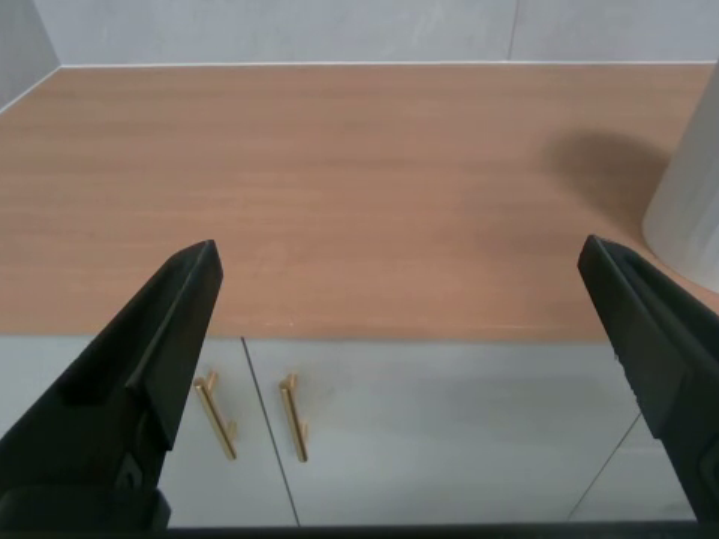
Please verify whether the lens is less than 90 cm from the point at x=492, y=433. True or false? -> True.
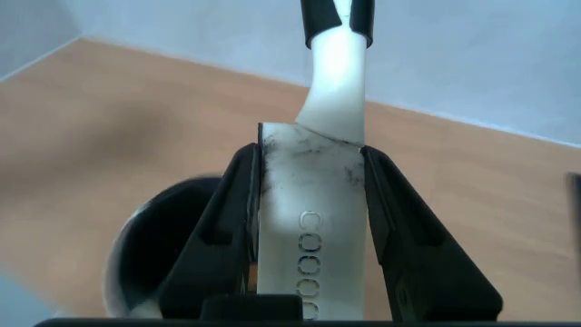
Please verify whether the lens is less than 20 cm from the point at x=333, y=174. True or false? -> True.
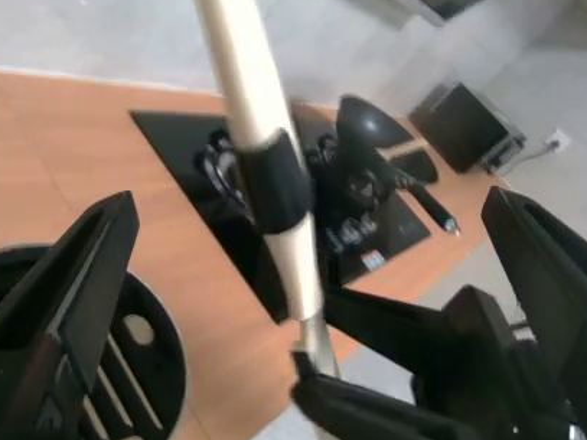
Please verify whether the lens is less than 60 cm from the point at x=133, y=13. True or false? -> False.
